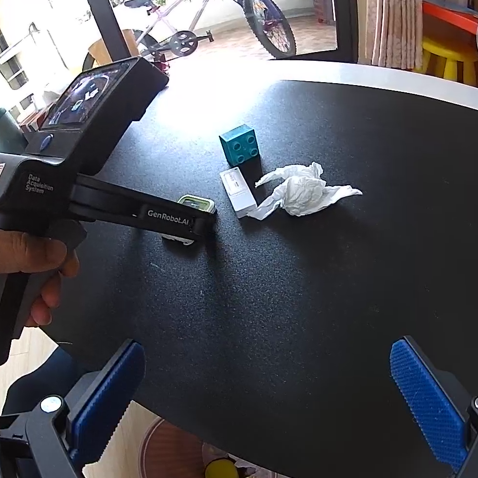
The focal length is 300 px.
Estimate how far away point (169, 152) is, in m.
0.335
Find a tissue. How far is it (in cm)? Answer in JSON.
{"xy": [305, 194], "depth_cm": 22.5}
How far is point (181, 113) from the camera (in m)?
0.392
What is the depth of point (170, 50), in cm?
125.9
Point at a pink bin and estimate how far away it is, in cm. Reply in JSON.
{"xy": [169, 453], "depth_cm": 42.2}
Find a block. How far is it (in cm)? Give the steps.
Location: (240, 144)
Edge pixels: (224, 152), (255, 137)
Size in the image = sqrt((255 - 224)^2 + (152 - 137)^2) = 34 px
Actual size ≈ 3.3 cm
Depth = focal length * actual size / size in the image = 300 * 3.3 / 34 = 29.1 cm
